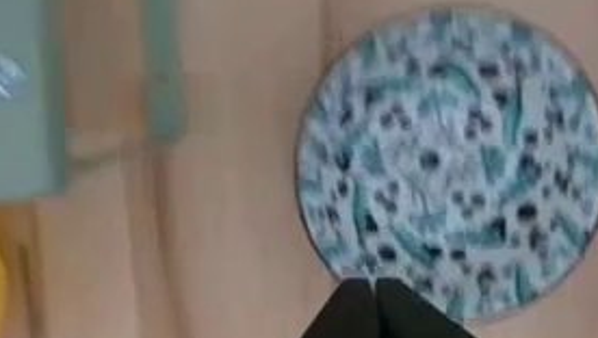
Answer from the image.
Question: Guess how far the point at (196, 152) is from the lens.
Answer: around 321 millimeters

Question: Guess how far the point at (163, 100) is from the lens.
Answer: around 318 millimeters

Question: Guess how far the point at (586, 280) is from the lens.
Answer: around 324 millimeters

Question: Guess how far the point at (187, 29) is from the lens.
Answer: around 314 millimeters

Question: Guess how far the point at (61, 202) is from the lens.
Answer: around 325 millimeters

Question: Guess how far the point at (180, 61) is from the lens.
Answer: around 316 millimeters

